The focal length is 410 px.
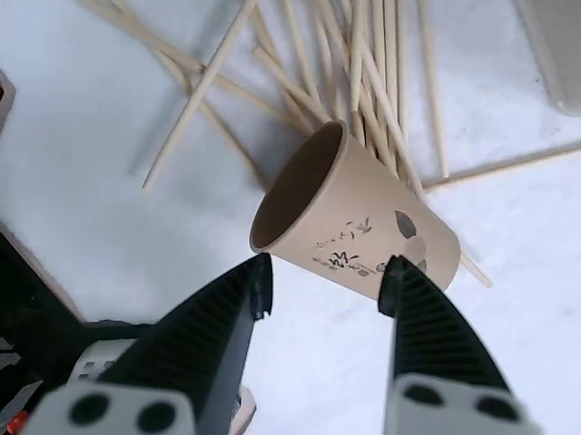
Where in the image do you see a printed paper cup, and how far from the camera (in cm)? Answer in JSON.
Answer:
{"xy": [353, 222], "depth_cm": 16.6}

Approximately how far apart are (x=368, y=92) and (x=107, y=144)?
0.144m

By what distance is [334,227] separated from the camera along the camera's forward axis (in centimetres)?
16.3

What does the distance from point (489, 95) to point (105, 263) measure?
9.46 inches

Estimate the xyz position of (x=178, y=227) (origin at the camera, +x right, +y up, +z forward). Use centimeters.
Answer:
(-6.2, -0.9, 23.7)

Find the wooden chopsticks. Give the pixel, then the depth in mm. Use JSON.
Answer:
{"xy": [363, 82], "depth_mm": 225}

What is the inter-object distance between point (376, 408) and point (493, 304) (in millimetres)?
104

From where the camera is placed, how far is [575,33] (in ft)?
0.624

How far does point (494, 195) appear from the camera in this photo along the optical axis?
0.252 meters

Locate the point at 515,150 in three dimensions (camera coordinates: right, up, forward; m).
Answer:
(0.137, 0.036, 0.247)

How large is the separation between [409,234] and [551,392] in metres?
0.211

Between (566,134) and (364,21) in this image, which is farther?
(566,134)

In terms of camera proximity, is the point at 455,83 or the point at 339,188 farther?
the point at 455,83

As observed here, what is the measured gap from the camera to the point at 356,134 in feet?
0.763

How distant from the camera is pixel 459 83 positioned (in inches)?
9.21

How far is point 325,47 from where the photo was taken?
0.218 meters

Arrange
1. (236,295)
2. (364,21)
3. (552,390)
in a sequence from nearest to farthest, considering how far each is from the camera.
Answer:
1. (236,295)
2. (364,21)
3. (552,390)

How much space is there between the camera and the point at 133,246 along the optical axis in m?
0.237

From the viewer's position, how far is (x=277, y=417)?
0.275 metres
